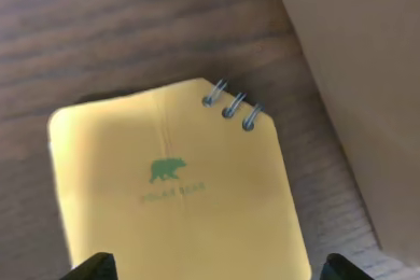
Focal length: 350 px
The yellow spiral notepad located at (181, 197) is how far from the camera in inches? No need to be exact. Return JSON. -> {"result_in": 5}
